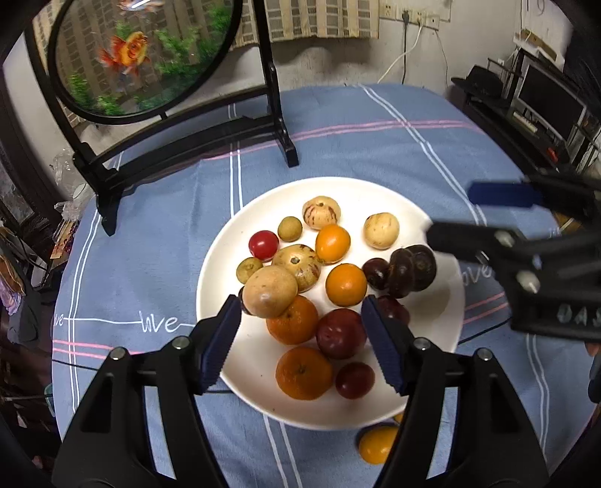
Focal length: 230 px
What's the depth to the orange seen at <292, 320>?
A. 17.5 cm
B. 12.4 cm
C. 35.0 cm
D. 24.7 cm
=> A
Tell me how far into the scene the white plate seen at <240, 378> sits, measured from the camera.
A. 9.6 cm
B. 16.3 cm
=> B
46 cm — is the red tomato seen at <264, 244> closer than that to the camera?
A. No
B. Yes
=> B
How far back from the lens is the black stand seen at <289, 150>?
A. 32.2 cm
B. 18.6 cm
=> A
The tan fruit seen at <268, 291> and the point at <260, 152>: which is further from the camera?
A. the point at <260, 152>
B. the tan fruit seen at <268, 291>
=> A
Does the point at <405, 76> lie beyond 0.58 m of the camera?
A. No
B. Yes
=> B
